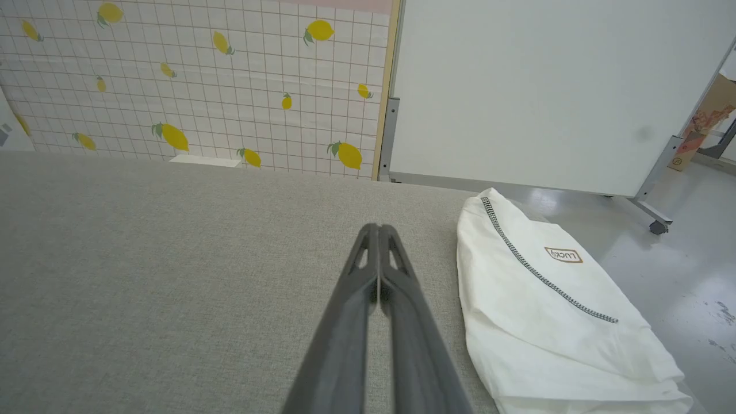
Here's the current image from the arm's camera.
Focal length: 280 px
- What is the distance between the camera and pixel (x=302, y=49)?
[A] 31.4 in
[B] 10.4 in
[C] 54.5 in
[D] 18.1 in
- A
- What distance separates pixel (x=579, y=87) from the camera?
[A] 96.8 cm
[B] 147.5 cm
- A
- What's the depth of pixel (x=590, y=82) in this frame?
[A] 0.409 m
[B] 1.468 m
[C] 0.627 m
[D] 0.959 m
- D
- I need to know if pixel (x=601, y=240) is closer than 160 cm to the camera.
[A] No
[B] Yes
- B
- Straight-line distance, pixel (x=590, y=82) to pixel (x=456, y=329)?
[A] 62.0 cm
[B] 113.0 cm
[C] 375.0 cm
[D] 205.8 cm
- B
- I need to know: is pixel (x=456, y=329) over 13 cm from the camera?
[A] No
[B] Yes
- B
